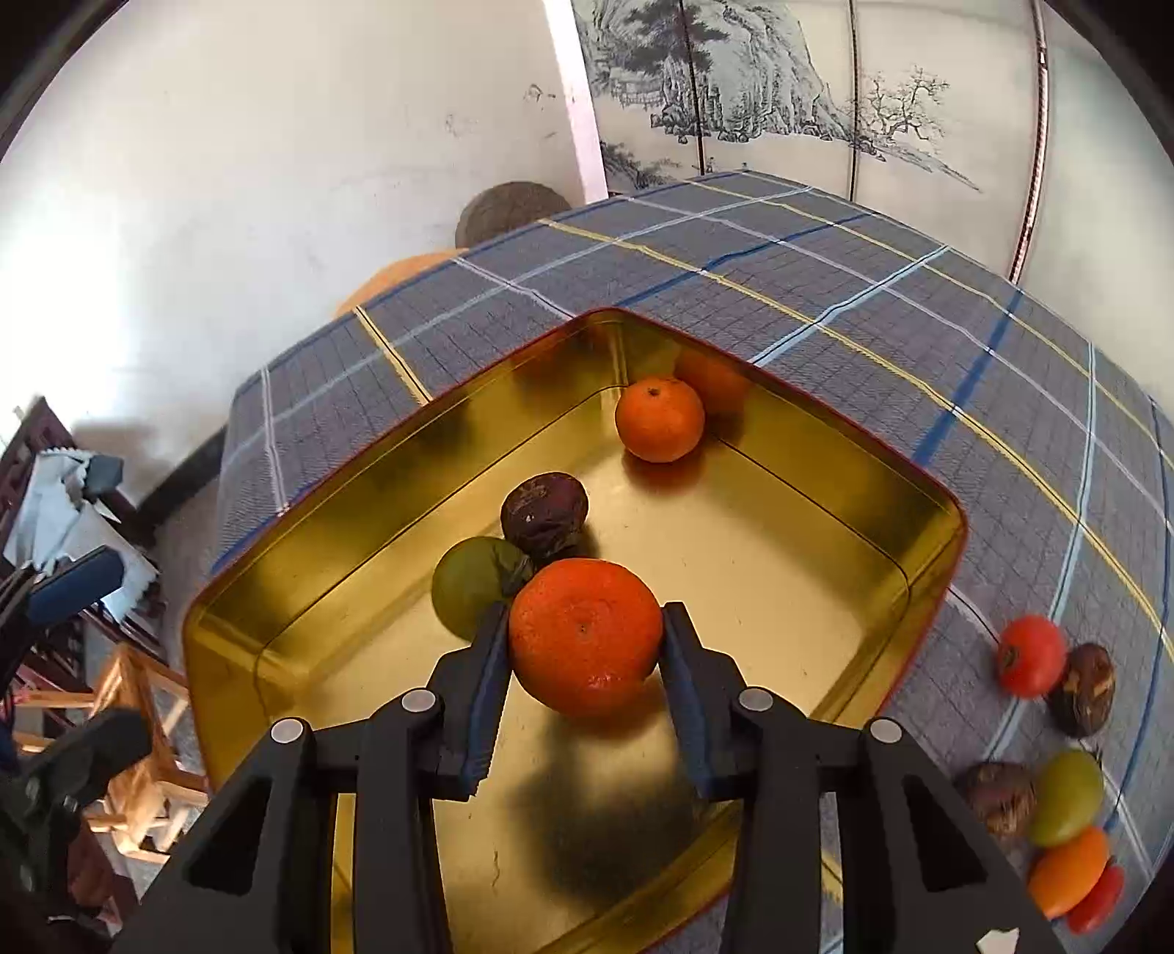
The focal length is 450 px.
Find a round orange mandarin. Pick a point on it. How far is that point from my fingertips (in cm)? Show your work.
Where the fingertips would meet: pixel (588, 622), depth ~ 12.9 cm
Round orange mandarin: pixel (585, 635), depth ~ 10.2 cm
Ahead = object depth - fingertip depth = 10.2 - 12.9 = -2.7 cm
Right of the fingertips ~ -0.1 cm
Down from the fingertips ~ -0.4 cm
Distance = sqrt(ahead**2 + right**2 + down**2) = sqrt((-2.7)**2 + (-0.1)**2 + (-0.4)**2) = 2.7 cm
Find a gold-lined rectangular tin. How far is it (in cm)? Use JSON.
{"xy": [932, 507], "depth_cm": 11.2}
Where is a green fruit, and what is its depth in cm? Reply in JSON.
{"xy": [470, 595], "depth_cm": 13.7}
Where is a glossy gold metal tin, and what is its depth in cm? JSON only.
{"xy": [844, 470], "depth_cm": 14.2}
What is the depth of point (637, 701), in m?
0.136
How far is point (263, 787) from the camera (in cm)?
4.9
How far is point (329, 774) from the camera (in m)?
0.061
